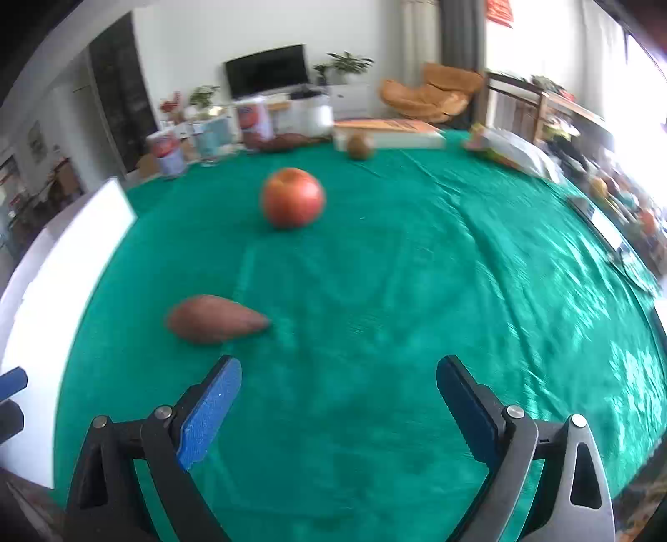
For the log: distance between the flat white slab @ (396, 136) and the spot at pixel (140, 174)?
3024 millimeters
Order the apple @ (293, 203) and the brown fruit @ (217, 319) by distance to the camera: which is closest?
the brown fruit
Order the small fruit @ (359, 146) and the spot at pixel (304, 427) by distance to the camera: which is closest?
the spot at pixel (304, 427)
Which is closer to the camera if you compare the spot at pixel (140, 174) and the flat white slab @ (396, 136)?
the flat white slab @ (396, 136)
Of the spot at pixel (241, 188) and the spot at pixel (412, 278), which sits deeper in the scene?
the spot at pixel (241, 188)
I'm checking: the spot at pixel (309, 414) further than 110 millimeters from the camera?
yes
